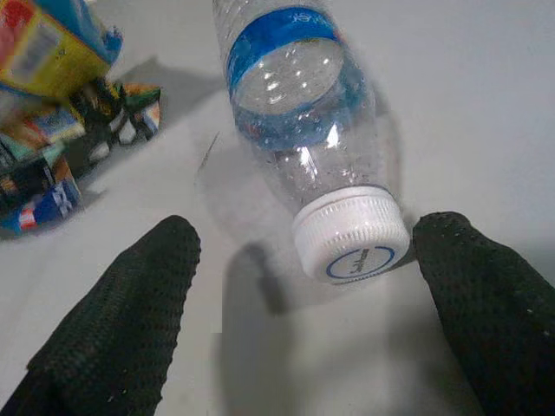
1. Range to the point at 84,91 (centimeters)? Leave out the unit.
21
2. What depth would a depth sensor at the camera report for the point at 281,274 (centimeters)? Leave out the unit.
12
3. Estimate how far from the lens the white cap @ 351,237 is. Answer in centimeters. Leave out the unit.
9
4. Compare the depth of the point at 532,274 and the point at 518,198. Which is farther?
point at 518,198
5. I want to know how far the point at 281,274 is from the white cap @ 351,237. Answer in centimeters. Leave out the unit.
4
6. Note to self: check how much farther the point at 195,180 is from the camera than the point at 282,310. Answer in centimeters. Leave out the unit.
5
